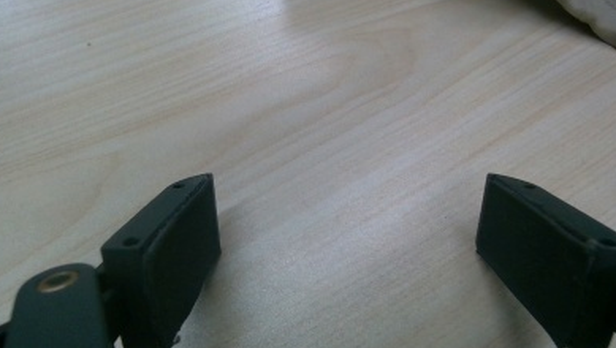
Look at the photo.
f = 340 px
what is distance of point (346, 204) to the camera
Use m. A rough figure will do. about 0.11 m
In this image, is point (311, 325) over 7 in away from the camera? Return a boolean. false
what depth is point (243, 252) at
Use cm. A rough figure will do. about 10 cm
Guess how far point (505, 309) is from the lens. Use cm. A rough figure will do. about 10 cm
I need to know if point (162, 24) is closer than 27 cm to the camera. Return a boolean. true
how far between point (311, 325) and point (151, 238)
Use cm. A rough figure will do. about 5 cm
